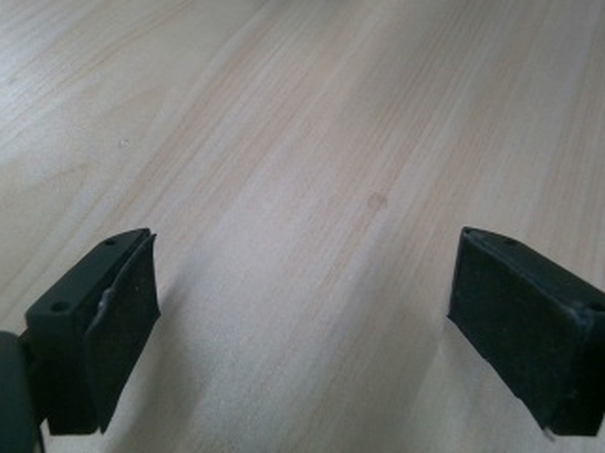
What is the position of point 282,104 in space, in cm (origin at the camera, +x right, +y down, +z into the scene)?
(-0.8, -4.4, 14.9)

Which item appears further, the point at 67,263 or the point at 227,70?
the point at 227,70

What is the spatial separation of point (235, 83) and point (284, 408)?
11.2 cm

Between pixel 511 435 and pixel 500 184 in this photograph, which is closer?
pixel 511 435

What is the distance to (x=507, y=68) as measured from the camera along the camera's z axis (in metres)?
0.162

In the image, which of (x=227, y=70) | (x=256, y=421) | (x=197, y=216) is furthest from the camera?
(x=227, y=70)

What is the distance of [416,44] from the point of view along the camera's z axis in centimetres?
16.6

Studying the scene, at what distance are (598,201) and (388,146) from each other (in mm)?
67

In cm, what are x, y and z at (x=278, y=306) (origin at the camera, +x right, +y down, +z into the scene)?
(-0.7, 2.3, 11.6)

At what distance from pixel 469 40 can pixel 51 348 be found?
0.177 meters

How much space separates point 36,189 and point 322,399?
0.357 ft

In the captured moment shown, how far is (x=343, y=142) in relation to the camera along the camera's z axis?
143 mm

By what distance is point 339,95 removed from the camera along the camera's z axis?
152 millimetres

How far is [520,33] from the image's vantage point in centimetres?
17.2

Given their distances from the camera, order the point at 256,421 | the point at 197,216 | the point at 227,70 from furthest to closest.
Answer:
the point at 227,70, the point at 197,216, the point at 256,421

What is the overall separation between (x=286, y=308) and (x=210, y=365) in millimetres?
26

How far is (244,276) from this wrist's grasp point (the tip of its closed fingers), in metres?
0.018

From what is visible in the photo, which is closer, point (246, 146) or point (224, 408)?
point (224, 408)

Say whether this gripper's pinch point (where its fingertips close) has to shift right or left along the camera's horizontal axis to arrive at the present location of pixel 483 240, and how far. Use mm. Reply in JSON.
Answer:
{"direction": "right", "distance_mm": 37}

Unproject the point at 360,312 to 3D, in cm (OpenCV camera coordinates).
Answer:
(1.6, 2.4, 11.8)

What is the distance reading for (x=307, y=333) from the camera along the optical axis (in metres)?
0.114

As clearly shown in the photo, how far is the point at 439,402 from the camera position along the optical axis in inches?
4.34

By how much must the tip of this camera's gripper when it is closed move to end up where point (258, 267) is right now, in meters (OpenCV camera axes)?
(-0.012, 0.004, 0.007)

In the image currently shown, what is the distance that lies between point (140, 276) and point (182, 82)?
93mm

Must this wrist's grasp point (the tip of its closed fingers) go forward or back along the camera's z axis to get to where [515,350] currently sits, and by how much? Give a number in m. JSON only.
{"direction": "back", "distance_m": 0.041}

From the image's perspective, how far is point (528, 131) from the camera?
14.9cm

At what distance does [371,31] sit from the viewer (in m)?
0.169
